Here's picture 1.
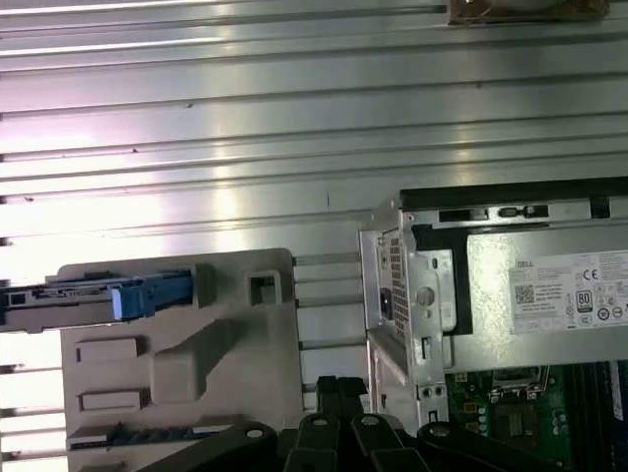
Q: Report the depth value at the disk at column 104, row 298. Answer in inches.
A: 8.6
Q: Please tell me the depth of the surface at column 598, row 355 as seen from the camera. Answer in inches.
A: 8.7
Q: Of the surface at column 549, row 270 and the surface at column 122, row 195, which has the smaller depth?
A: surface at column 549, row 270
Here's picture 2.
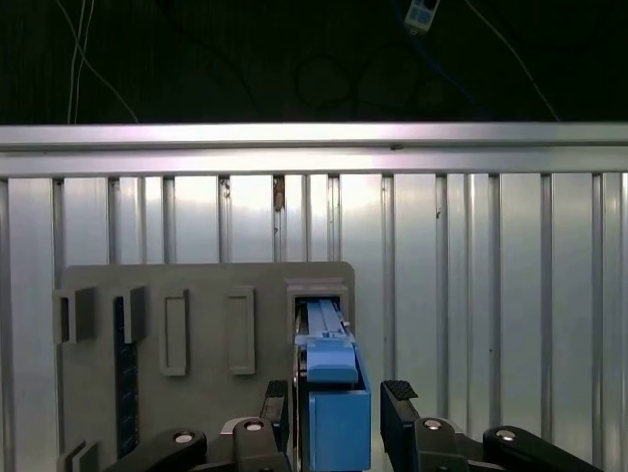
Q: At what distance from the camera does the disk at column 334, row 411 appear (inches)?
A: 5.1
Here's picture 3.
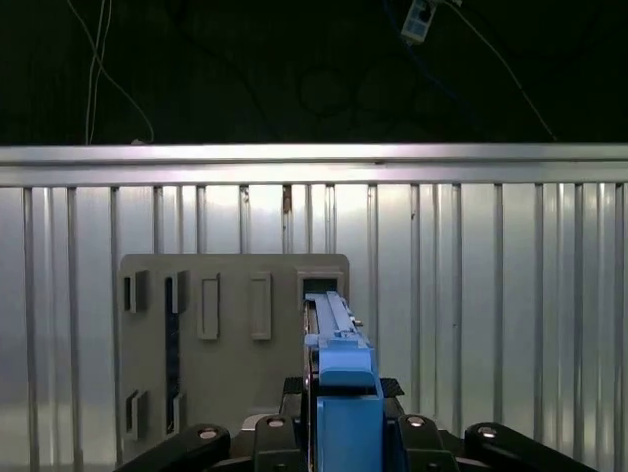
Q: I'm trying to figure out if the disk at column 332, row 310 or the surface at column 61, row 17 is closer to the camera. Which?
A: disk at column 332, row 310
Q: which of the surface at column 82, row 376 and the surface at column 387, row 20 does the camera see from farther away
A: surface at column 387, row 20
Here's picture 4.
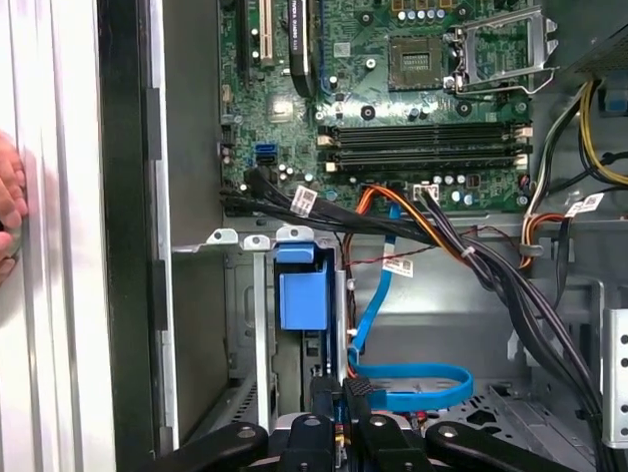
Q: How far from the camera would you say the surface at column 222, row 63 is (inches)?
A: 12.9
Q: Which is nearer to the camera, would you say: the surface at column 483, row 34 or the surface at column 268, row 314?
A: surface at column 268, row 314
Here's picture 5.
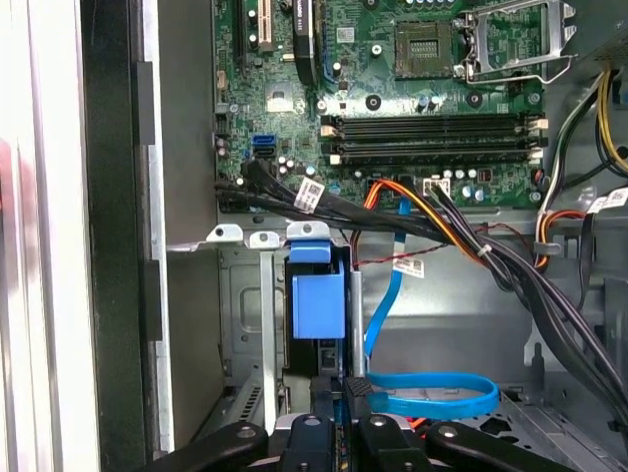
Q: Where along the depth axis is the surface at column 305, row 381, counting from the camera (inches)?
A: 6.6
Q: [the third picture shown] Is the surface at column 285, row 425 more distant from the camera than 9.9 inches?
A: No.
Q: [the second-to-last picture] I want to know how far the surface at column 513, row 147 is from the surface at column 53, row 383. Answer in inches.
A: 17.7
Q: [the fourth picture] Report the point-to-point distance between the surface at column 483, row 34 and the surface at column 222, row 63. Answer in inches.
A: 8.3
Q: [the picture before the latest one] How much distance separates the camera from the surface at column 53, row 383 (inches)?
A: 14.4
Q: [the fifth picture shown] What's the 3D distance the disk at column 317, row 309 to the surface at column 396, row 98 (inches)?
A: 7.9
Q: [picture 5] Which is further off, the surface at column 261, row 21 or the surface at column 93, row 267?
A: surface at column 261, row 21
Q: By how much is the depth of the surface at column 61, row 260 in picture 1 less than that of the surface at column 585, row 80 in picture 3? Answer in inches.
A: 33.0
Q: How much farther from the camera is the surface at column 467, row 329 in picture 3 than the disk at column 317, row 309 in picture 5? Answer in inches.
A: 8.4
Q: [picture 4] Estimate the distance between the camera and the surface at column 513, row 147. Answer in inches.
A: 11.7
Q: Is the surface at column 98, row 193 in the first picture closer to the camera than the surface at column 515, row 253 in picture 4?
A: No.
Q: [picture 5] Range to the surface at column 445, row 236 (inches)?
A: 9.8
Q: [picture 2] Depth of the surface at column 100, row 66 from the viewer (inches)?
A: 43.1
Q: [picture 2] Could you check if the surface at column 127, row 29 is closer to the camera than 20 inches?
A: No.
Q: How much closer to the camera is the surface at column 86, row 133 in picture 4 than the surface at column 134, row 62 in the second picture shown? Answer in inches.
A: 29.1
